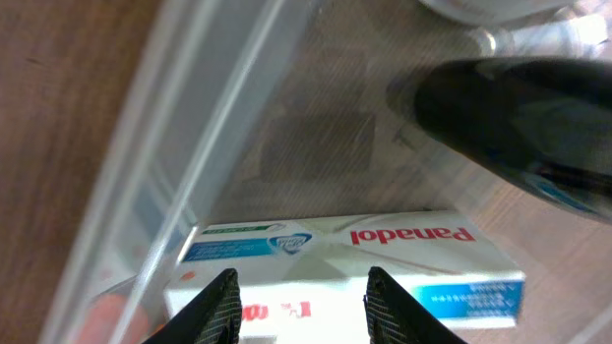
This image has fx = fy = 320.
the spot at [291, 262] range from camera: 11.4 cm.
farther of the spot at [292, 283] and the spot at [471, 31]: The spot at [471, 31].
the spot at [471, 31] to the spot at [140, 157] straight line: 15.7 cm.
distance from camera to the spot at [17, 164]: 15.5 cm.
